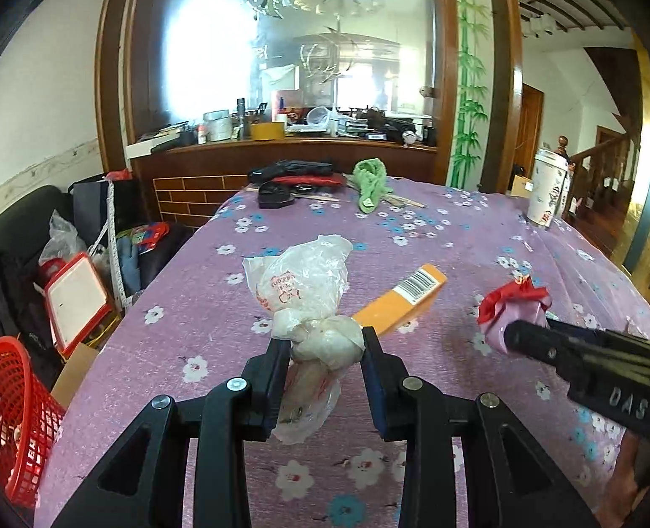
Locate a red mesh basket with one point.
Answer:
(19, 412)

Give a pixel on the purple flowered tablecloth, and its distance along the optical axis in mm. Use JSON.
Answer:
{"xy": [410, 231], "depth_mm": 395}

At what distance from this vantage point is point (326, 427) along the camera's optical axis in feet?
0.489

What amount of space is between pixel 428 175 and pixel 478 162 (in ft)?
0.971

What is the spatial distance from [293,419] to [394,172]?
77.5cm

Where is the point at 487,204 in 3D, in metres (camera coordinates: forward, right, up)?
(0.552, 0.412, 0.152)

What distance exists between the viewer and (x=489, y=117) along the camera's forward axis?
723 mm

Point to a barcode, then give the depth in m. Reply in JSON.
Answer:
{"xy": [416, 285], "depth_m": 0.207}

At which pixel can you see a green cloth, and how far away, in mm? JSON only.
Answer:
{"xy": [370, 184], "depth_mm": 476}

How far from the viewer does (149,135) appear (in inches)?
31.40

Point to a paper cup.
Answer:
(545, 188)

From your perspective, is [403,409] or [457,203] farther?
[457,203]

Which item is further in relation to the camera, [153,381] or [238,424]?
[153,381]

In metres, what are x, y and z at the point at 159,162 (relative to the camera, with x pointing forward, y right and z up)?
(0.829, -0.662, 0.410)

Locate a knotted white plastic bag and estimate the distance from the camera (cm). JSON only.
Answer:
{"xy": [304, 282], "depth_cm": 10.9}

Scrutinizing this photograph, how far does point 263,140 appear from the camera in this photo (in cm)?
71.6

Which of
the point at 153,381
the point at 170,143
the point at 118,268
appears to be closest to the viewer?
the point at 153,381

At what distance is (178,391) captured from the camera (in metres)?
0.159

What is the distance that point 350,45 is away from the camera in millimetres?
676

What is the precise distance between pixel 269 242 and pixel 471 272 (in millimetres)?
278

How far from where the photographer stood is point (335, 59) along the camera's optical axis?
2.345 ft

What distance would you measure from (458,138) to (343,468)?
1.033 metres

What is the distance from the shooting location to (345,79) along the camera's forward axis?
757 mm
